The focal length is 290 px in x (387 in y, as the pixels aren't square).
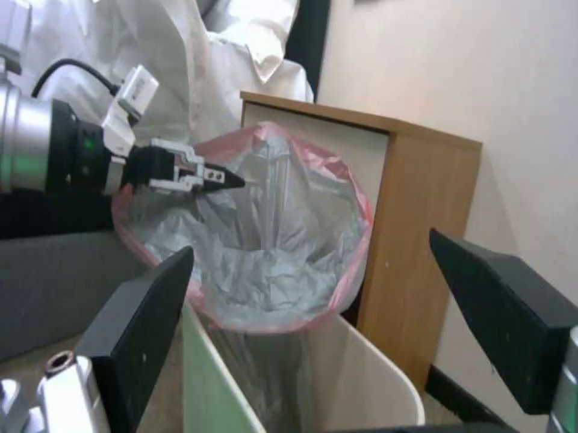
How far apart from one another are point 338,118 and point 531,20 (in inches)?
16.00

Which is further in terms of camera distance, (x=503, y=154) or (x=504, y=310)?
(x=503, y=154)

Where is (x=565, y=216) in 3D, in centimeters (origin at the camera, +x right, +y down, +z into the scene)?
(47.5, -0.3, 49.9)

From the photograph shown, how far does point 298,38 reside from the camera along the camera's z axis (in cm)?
86.7

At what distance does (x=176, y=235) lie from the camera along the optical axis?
36.1cm

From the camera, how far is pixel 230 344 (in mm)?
374

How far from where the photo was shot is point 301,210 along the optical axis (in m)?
0.394

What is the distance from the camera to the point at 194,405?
1.042 ft

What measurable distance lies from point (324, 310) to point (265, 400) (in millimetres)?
163

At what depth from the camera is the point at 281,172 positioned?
40.8 centimetres

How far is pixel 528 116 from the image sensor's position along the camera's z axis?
53.0 cm

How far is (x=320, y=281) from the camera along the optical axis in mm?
321

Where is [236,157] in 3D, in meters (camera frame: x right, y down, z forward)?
(-0.076, -0.066, 0.421)

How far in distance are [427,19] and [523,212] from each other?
37.4 centimetres

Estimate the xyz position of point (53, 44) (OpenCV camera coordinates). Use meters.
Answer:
(-0.373, -0.207, 0.458)

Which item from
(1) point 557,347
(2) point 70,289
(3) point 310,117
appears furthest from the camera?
(2) point 70,289

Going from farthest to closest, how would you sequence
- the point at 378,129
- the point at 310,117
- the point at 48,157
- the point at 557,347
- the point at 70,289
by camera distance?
the point at 70,289
the point at 310,117
the point at 378,129
the point at 48,157
the point at 557,347

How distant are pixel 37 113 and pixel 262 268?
0.250 m

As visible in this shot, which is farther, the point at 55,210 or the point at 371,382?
the point at 55,210

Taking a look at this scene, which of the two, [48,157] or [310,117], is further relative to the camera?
[310,117]

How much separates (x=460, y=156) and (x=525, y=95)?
0.496 ft

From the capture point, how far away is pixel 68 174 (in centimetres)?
29.7

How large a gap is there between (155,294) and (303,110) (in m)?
0.424
